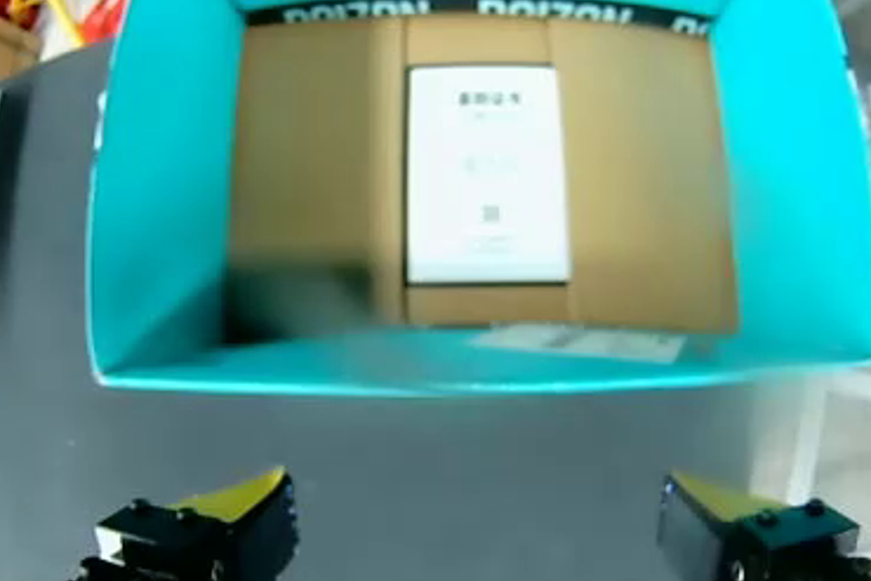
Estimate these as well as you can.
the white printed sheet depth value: 34.5 cm.
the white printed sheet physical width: 11.1 cm.
